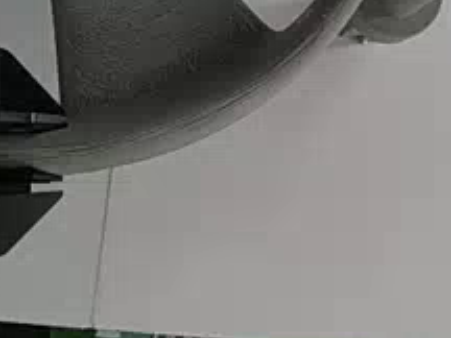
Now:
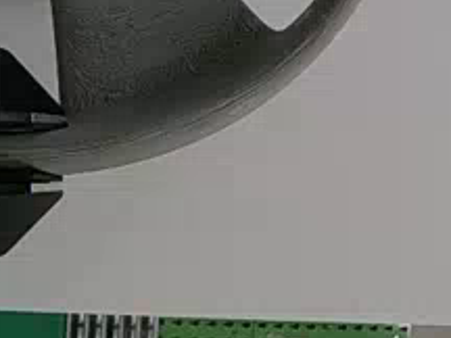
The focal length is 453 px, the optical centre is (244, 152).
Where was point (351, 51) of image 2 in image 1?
out of view
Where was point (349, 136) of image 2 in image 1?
out of view
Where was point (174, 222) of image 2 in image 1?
[410, 259]
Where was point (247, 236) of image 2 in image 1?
out of view
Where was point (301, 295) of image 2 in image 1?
out of view
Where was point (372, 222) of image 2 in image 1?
out of view
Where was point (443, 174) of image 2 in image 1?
out of view
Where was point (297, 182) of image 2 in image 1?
out of view
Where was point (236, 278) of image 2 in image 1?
out of view
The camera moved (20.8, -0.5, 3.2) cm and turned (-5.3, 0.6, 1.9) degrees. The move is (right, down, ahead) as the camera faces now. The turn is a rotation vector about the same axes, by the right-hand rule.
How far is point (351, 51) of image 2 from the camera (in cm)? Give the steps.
Match in image 1: out of view, so can't triangulate
Estimated depth: about 39.0 cm
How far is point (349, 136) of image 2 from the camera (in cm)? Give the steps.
Match in image 1: out of view, so can't triangulate
Estimated depth: about 39.6 cm
